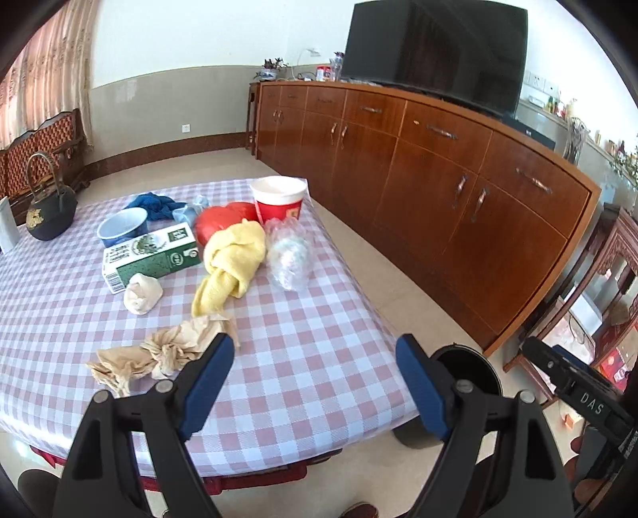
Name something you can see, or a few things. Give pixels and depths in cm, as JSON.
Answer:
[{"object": "crumpled brown paper", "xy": [159, 355], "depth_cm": 16.1}, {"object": "table", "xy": [303, 358], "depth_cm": 21.4}]

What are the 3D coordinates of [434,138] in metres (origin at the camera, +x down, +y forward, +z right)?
(-0.490, 0.718, 0.452)

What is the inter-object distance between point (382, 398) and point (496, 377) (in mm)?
481

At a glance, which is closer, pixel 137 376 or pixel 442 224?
pixel 137 376

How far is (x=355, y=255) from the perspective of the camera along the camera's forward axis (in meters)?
1.123

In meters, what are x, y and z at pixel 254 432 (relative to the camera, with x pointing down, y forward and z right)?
(0.125, 0.156, -0.045)

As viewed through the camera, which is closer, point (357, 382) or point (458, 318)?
point (357, 382)

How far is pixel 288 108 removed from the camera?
143.7 centimetres

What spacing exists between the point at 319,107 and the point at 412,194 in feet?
2.564

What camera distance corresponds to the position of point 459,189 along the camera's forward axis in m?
0.703

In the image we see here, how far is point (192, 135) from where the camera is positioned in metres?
2.038

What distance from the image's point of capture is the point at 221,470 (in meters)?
0.141

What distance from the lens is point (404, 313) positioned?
884 mm

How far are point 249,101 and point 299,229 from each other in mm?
2494

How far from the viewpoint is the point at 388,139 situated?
35.16 inches

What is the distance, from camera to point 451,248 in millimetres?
815

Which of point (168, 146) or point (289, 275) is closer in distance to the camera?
point (289, 275)

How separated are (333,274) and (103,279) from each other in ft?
1.058
